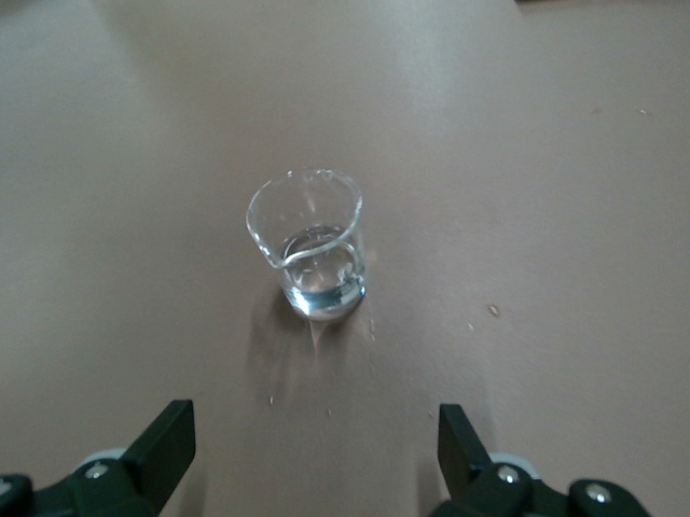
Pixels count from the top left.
[INFO] the cup width, estimated (centimeters): 5.5
[INFO] the cup camera distance (centimeters): 24.4
